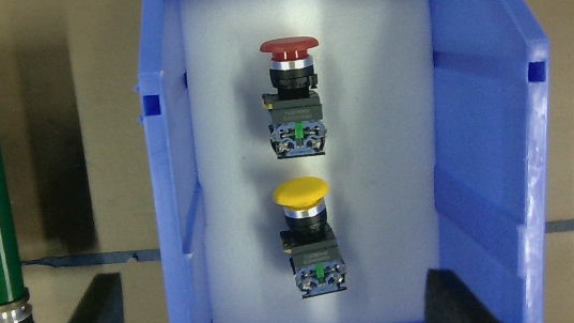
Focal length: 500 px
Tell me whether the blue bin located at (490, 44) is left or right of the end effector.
Right.
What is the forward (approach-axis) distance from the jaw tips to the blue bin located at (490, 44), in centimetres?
12.9 centimetres.
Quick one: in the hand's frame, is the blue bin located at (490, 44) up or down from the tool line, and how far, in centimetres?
Up: 7.7 centimetres.
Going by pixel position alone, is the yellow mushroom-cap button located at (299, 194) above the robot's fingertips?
Yes.
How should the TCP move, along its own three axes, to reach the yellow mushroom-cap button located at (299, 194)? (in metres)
Right: 0.033 metres, down: 0.024 metres, forward: 0.179 metres.
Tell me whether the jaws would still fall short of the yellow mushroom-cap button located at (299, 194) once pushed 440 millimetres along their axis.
No.
